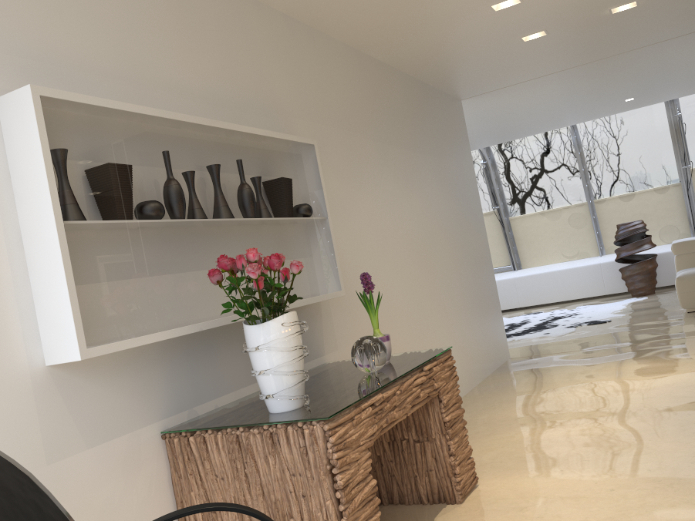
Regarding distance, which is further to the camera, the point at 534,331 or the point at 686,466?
the point at 534,331

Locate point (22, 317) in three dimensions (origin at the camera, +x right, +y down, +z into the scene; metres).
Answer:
(-1.07, 0.19, 2.29)

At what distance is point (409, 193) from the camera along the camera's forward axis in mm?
5641

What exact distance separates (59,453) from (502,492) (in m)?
2.14

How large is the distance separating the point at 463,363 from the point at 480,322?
2.65 ft

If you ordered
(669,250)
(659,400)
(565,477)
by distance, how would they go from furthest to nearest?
(669,250), (659,400), (565,477)

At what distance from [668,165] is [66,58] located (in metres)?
11.0

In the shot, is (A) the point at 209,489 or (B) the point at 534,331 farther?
(B) the point at 534,331

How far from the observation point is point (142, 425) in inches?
105

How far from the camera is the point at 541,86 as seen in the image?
7617 millimetres

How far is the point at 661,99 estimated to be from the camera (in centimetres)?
984

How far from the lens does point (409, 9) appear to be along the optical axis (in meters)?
4.59

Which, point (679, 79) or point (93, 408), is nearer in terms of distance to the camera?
point (93, 408)

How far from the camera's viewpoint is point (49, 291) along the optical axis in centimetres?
230

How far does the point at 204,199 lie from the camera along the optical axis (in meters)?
2.97

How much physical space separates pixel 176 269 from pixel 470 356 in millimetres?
4107

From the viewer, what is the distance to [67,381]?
7.86ft

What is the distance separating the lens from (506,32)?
5.46 metres

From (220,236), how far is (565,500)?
2006 millimetres

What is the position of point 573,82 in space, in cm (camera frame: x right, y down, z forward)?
(255, -201, 768)

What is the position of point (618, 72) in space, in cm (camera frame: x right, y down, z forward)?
(304, -211, 763)

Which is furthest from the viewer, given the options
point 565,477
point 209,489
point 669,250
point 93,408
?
point 669,250

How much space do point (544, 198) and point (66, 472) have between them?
11.3 meters
